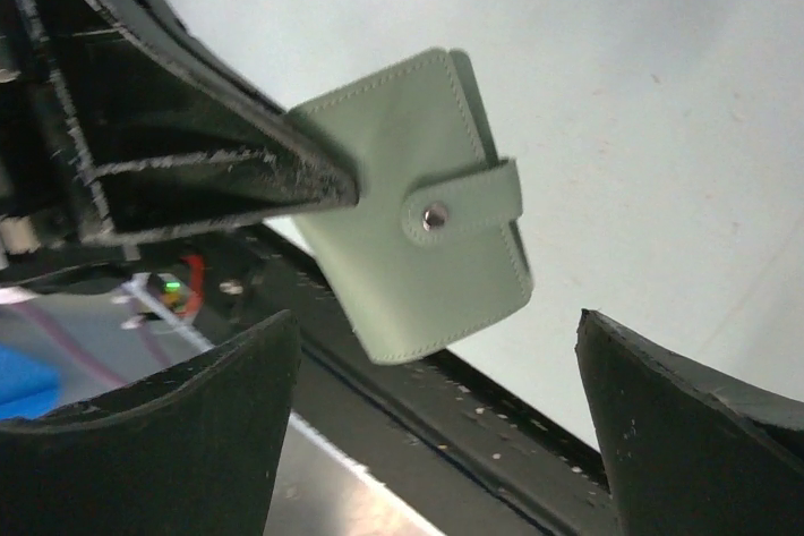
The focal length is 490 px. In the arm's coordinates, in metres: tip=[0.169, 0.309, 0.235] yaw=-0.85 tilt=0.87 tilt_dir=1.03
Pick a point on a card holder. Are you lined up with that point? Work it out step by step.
Card holder: at (417, 252)
Where the gripper would land if lowered vertically: (478, 301)
Gap right in the picture ≈ -0.020 m
Gap up in the picture ≈ 0.019 m
Picture right, in the arm's axes = (cos(yaw), sin(yaw)) = (cos(-0.85), sin(-0.85)) = (0.660, -0.751)
Picture up, in the arm's axes = (-sin(yaw), cos(yaw)) = (0.751, 0.660)
Move = gap right × picture right + gap up × picture up = -0.020 × (0.660, -0.751) + 0.019 × (0.751, 0.660) = (0.001, 0.028) m
New position = tip + move = (0.169, 0.309) + (0.001, 0.028) = (0.170, 0.337) m
Length of the move = √(0.001² + 0.028²) = 0.028 m
Lined up (within 0.02 m)? 0.028 ≥ 0.02, so no
